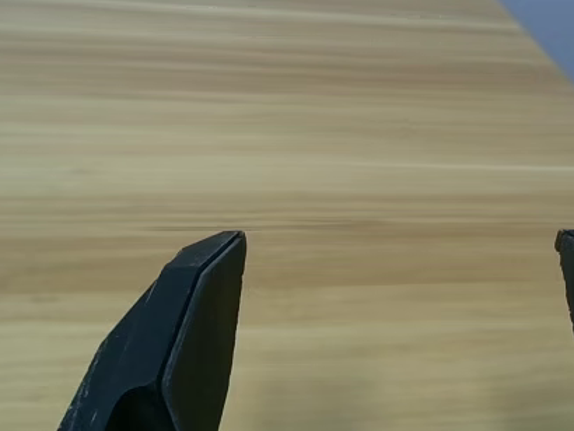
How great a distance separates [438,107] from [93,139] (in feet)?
0.69

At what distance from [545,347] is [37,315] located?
19.2 cm

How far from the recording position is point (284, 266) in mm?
235

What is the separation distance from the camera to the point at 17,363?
0.636 ft

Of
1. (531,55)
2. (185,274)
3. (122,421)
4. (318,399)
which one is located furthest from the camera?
(531,55)

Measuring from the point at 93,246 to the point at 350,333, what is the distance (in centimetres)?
11.4

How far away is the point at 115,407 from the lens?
0.08m

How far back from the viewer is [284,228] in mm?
254

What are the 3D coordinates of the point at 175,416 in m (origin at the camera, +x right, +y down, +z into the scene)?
(-0.017, 0.031, 0.085)

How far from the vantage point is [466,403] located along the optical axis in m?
0.18

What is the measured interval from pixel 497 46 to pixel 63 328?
1.291 feet

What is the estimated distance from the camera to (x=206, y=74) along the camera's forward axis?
0.37 metres

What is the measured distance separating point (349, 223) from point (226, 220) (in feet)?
0.19

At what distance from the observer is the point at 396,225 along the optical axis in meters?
0.26

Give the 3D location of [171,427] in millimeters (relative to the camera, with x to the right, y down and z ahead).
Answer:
(-17, 32, 85)

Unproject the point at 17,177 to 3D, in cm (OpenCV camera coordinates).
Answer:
(-12.6, -1.8, 27.4)

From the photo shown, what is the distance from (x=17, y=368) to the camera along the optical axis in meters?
0.19

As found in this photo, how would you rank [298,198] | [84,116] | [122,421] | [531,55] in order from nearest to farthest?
[122,421]
[298,198]
[84,116]
[531,55]

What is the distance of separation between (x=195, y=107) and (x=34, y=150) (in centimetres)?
9.1

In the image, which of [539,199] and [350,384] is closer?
[350,384]

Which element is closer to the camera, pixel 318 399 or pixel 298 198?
pixel 318 399

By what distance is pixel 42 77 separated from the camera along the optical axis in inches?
13.83

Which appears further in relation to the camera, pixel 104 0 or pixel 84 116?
pixel 104 0
